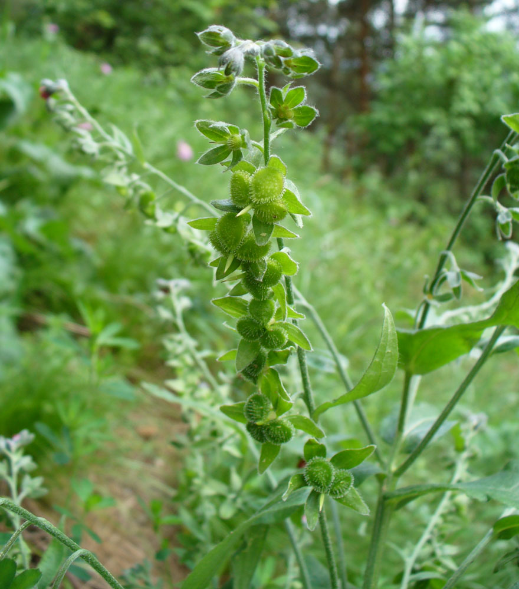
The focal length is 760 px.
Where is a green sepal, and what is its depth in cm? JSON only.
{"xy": [351, 457], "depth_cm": 18.3}
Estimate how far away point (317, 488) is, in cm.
17.3
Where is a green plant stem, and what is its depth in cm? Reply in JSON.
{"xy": [341, 373], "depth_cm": 23.1}
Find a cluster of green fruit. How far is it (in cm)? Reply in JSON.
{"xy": [266, 422], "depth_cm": 17.6}
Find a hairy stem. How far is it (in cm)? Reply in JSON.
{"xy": [451, 403], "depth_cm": 20.1}
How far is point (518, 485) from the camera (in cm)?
19.2
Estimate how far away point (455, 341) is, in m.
0.211
